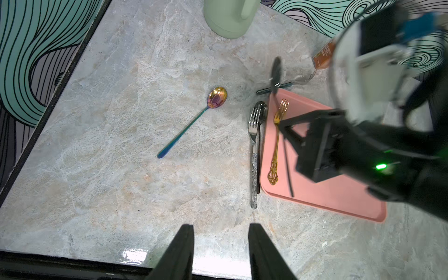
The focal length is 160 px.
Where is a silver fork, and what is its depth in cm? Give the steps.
Position in the image: (252, 127)
Opposite edges: (250, 205), (254, 107)
Apparent size = √((254 - 250)² + (205 - 107)²) = 98 px
Physical size ≈ 21.9 cm
Depth = focal length × physical size / apparent size = 160 × 21.9 / 98 = 35.8 cm
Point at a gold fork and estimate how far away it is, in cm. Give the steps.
Position in the image: (273, 177)
Opposite edges: (270, 183), (283, 99)
Apparent size = √((283 - 270)² + (183 - 99)²) = 85 px
Physical size ≈ 21.4 cm
Depth = focal length × physical size / apparent size = 160 × 21.4 / 85 = 40.3 cm
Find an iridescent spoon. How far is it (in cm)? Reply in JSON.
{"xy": [217, 98], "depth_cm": 36.6}
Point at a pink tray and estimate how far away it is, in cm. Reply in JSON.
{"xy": [339, 194], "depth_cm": 40.1}
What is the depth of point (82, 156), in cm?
28.9
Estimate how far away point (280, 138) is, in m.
0.40
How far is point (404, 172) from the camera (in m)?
0.13
